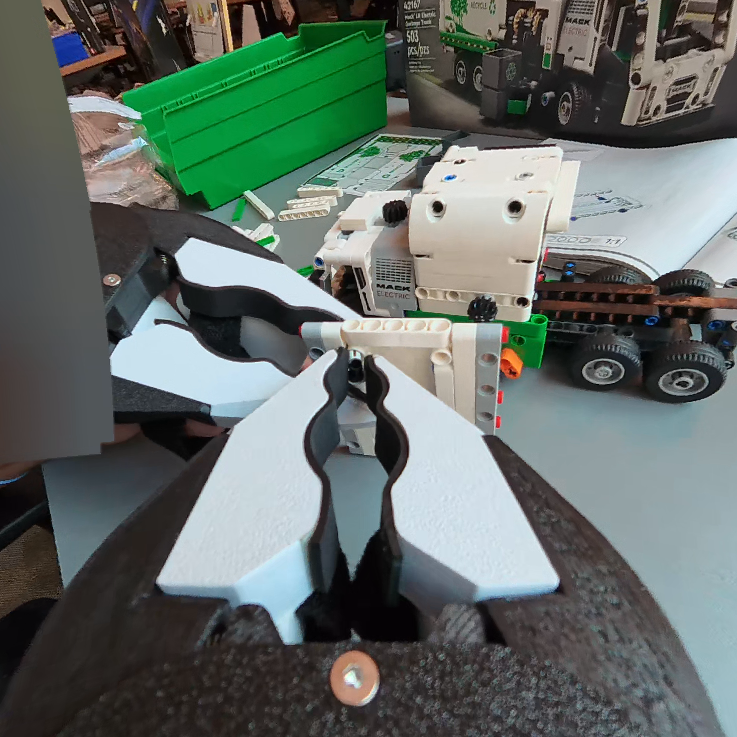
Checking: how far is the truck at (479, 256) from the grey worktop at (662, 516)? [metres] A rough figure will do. About 0.13 metres
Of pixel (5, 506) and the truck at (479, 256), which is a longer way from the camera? Pixel (5, 506)
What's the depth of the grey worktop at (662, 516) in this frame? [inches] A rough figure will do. About 6 inches
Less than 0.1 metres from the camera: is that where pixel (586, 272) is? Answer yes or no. No
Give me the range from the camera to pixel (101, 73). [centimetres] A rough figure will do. About 229 centimetres
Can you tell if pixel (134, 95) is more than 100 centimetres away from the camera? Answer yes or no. No
